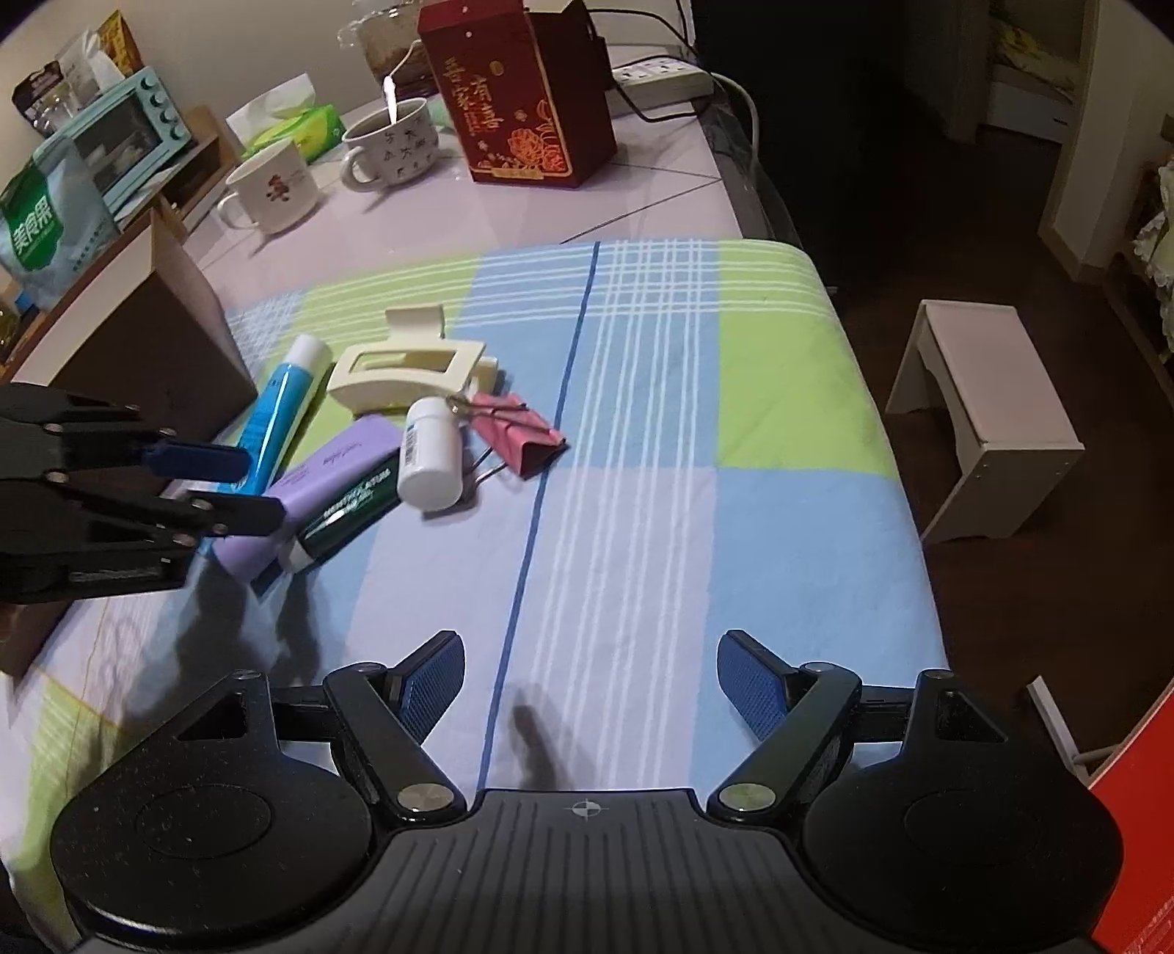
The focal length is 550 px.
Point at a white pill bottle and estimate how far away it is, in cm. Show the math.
Position in the image: (430, 485)
Edge pixels: (400, 454), (462, 454)
Span in pixels = 462 - 400 = 62 px
Real span ≈ 2.6 cm
Distance from the camera = focal length × real span / span in pixels = 550 × 2.6 / 62 = 23.1 cm
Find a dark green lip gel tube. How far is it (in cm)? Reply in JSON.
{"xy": [373, 494], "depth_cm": 23.9}
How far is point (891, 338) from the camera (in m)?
1.16
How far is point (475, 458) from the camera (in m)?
0.25
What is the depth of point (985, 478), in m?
0.70
